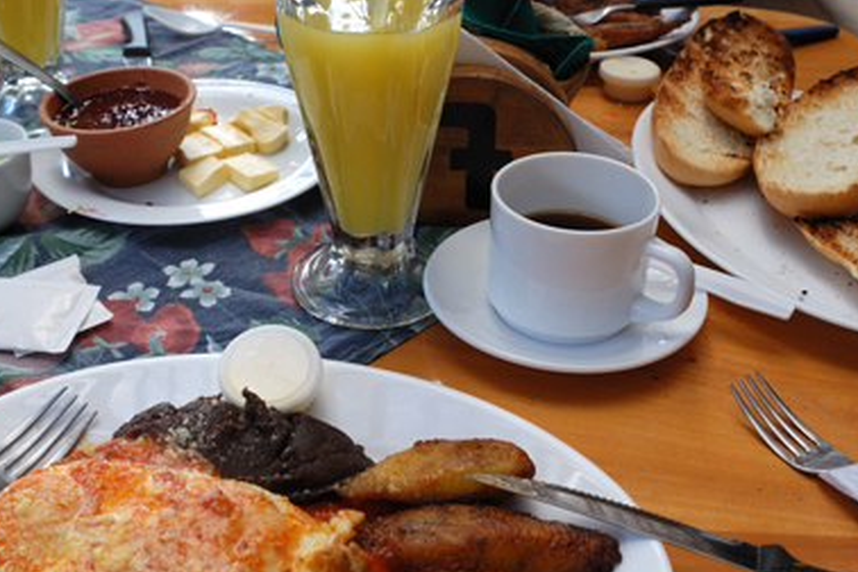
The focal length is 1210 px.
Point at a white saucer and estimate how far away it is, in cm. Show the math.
Position in the image: (520, 350)
Endpoints: (425, 284), (679, 348)
Apparent size = sqrt((679 - 425)**2 + (348 - 284)**2) = 262 px
True size ~ 12.3 cm
Distance = focal length * true size / apparent size = 1210 * 12.3 / 262 = 56.8 cm
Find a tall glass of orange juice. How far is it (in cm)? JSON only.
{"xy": [366, 87], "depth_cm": 54.7}
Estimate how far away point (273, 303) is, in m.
0.601
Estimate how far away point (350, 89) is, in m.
0.549
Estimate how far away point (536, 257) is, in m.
0.531
